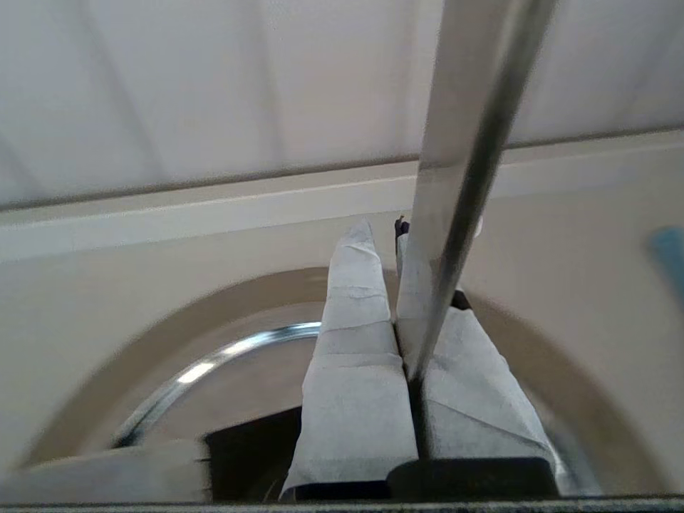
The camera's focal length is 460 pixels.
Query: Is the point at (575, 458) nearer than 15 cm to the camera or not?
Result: No
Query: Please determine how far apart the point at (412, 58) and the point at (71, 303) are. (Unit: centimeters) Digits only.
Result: 24.7
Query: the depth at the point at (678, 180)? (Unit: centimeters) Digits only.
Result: 32.5
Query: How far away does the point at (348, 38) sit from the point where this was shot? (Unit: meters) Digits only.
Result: 0.242
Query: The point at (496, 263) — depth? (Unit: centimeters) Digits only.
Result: 28.8
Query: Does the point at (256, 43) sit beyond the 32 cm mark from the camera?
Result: No
